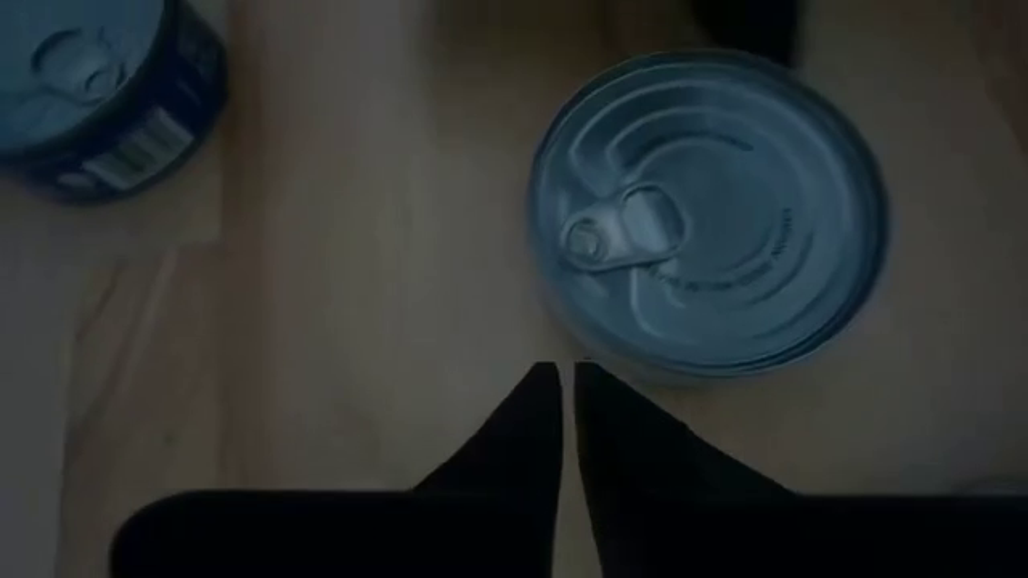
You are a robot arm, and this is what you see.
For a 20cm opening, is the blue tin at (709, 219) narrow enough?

yes

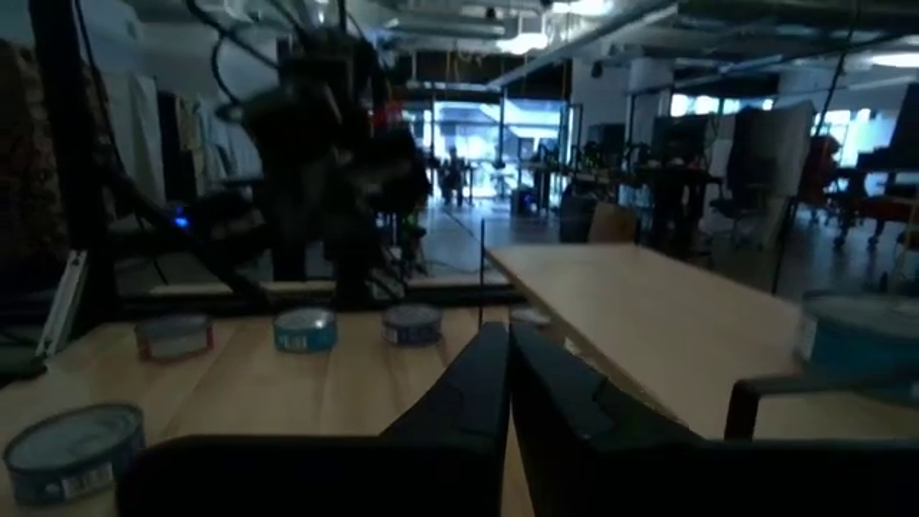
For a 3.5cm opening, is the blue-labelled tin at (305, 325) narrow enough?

no

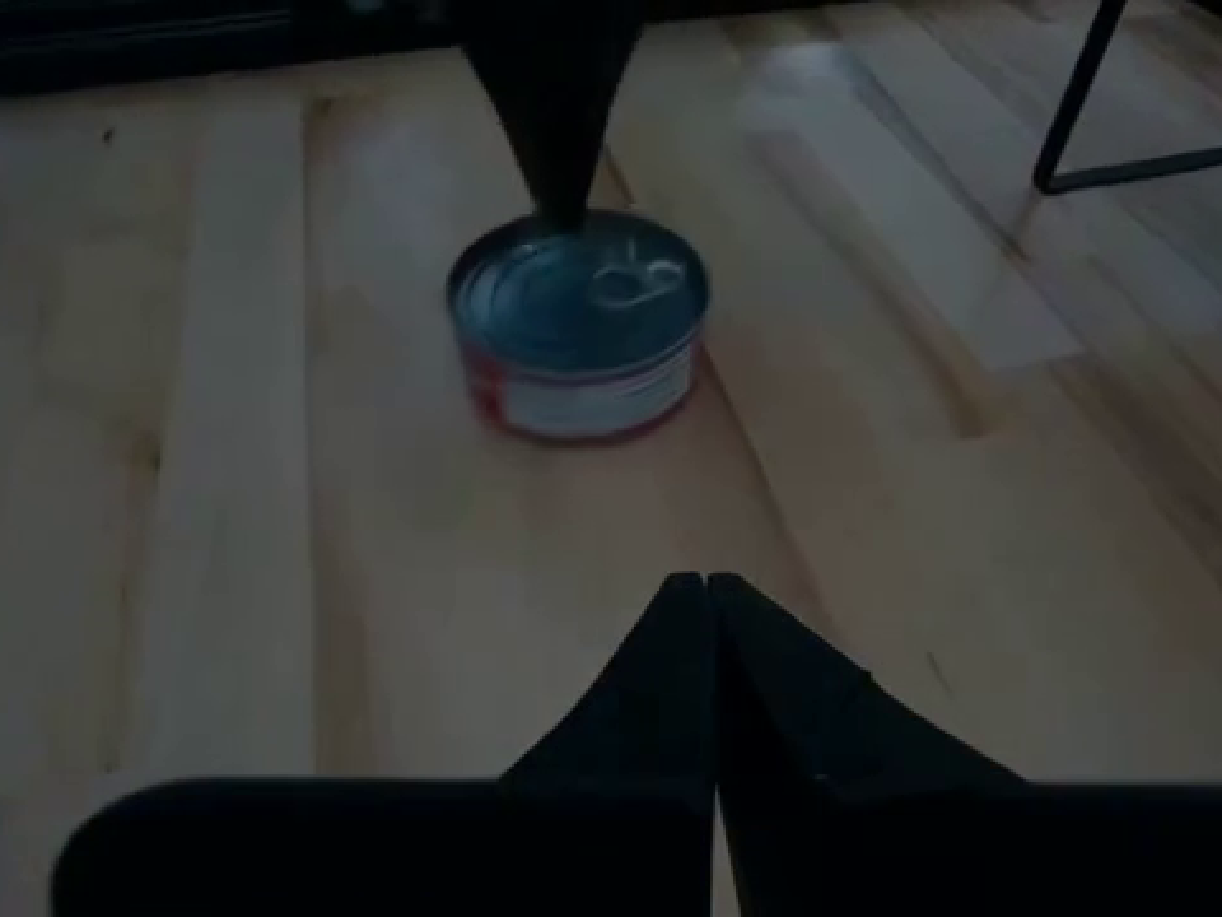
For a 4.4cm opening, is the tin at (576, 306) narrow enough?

no

